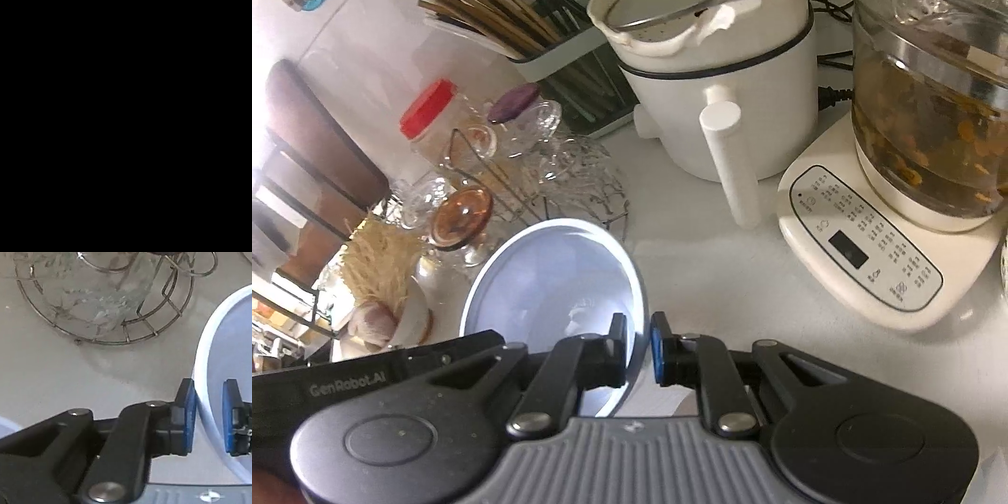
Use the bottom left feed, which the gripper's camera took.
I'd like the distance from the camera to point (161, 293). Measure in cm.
Its depth is about 31.5cm.

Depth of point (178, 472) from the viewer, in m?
I'd say 0.278m.

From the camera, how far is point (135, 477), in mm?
Its depth is about 72mm.

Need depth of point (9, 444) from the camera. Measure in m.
I'd say 0.087m.

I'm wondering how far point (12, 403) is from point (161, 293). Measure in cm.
About 16.3cm.

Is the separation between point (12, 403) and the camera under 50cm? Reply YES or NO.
YES.

